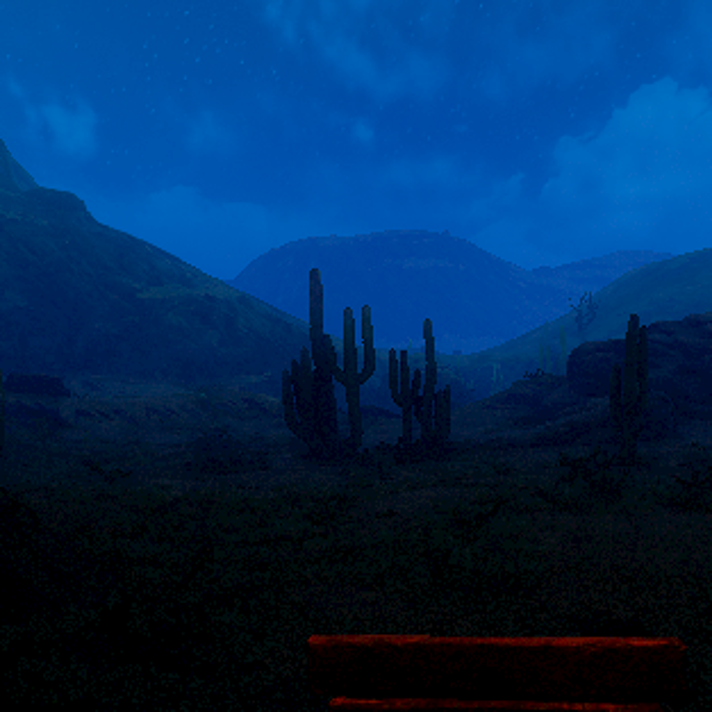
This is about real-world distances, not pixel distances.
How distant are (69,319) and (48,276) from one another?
4.74 m

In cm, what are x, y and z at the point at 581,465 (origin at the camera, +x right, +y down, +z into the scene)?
(492, 241, 1521)

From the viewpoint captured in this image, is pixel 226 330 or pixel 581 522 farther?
pixel 226 330

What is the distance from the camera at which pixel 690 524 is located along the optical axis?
968cm

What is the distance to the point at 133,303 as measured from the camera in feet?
177

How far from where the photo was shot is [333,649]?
225cm

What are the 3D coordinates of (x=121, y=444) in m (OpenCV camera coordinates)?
(-8.43, 3.45, 27.78)

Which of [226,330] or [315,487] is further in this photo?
[226,330]

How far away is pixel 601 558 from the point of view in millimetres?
8043

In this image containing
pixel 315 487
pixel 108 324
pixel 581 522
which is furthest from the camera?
pixel 108 324

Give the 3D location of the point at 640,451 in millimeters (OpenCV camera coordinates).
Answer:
(7928, 2682, 19289)

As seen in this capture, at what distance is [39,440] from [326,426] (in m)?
11.2

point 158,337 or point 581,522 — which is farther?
point 158,337

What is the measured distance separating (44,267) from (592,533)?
51.1m

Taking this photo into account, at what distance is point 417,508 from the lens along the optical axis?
40.5 ft

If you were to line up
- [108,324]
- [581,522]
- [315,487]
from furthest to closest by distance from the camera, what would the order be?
[108,324]
[315,487]
[581,522]

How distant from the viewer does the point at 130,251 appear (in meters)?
63.3

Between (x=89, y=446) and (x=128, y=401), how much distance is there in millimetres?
7600

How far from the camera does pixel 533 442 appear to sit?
22.0 meters

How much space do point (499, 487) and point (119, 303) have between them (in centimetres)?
4500

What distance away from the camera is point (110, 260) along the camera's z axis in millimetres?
60074

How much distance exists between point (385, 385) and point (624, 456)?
1602 inches

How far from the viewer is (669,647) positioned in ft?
6.49
